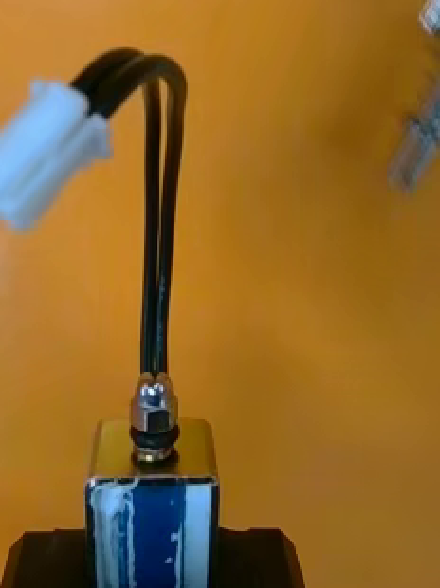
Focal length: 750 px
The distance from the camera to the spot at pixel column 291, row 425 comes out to 0.151 meters.
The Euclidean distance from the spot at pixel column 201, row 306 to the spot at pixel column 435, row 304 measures 0.042 meters.
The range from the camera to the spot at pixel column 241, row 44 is 0.117 meters.
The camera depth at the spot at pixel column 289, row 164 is 0.126 meters.
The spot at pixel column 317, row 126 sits 0.122 meters from the camera.
